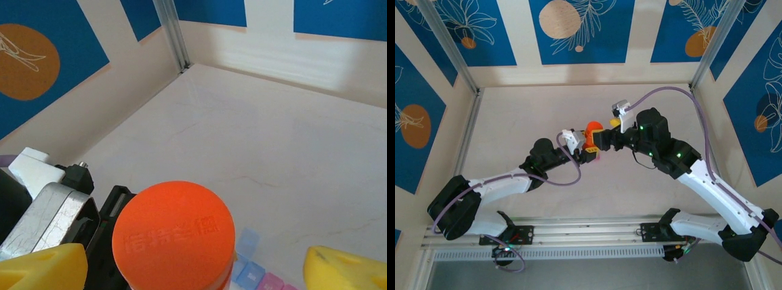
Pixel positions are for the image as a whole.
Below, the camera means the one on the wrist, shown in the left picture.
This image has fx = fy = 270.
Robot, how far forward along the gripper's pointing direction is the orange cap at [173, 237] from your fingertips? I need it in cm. 1.1 centimeters in the pointing direction.
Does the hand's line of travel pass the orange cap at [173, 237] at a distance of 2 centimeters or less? Yes
